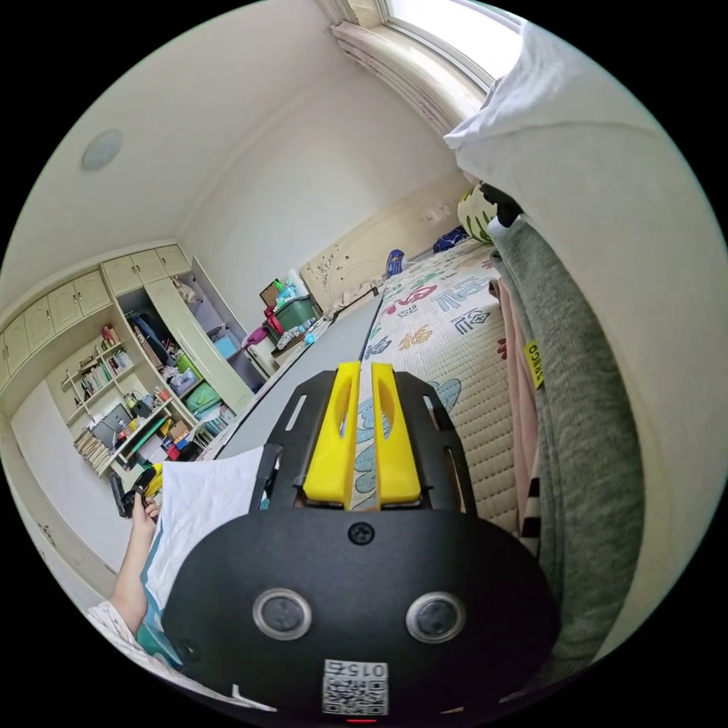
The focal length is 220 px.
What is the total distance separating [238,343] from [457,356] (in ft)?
12.545

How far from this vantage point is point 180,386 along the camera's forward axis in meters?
2.267

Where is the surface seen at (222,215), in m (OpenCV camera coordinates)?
(-2.127, -2.316, 2.341)

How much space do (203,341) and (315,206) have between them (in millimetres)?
2475

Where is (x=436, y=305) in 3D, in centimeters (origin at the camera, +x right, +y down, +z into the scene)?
(19.6, -17.3, 54.8)

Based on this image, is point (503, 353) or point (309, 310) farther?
point (309, 310)

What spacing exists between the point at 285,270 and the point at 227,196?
160.7 cm

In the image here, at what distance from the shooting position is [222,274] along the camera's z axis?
2793 millimetres

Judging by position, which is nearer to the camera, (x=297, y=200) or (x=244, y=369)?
(x=297, y=200)

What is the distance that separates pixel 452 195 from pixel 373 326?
7.603 ft

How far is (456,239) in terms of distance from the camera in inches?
64.36

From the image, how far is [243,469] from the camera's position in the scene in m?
0.352

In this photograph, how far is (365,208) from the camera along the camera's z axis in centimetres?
211.8

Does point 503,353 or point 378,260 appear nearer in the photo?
point 503,353

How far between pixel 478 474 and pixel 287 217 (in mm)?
3177

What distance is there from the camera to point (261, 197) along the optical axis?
2189 millimetres

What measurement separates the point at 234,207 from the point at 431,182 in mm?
2697

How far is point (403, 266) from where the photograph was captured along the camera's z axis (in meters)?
2.136

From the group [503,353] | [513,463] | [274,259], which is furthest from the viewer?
[274,259]

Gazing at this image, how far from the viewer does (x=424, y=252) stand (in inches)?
84.41

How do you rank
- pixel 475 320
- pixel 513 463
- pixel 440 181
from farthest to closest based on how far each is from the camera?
pixel 440 181
pixel 475 320
pixel 513 463

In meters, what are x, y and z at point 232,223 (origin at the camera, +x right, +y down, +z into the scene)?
(-1.932, -2.150, 2.396)

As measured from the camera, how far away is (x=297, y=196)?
2.150 metres
